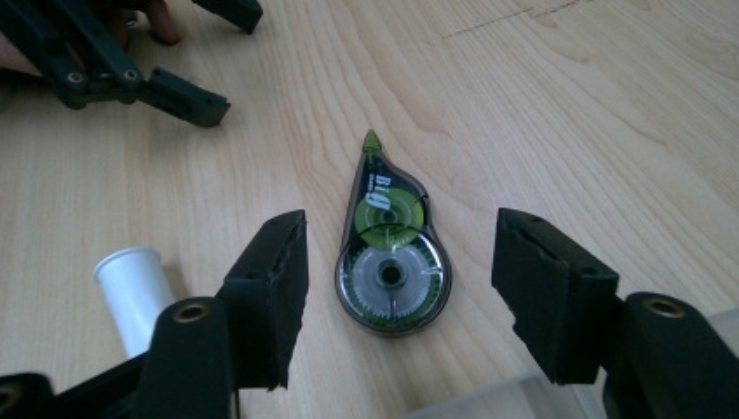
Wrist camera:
Operator: How much distance separates the camera from the point at (x=150, y=330) in m? Number only.
Robot: 0.148
Operator: Is the point at (x=518, y=147) set back farther from the camera than the point at (x=685, y=315)?
Robot: Yes.
Operator: camera to the point at (x=340, y=229) distance pls
[m] Number only.
Robot: 0.185
Operator: Would you say the point at (x=321, y=128) is behind the point at (x=602, y=287), depth-wise, from the camera's view?
Robot: Yes.
Operator: what's the real distance the point at (x=685, y=315) to the point at (x=150, y=330)
[m] Number only.
Robot: 0.166
Operator: Distance of the point at (x=178, y=276) from the lens in m? Number only.
Robot: 0.181
